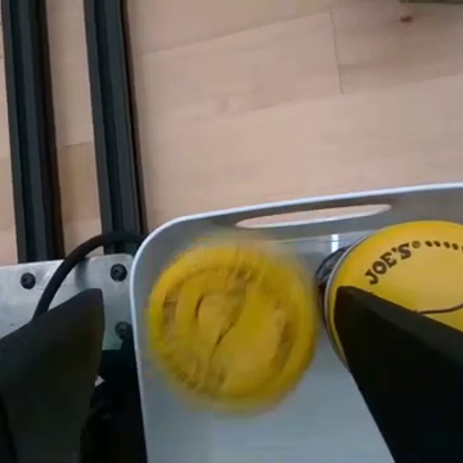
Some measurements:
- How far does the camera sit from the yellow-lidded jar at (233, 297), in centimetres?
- 11.8cm.
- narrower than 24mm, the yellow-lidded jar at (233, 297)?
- no
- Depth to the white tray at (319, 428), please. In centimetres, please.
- About 20.8cm.
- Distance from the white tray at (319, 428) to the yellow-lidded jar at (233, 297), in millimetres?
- Looks like 133mm.
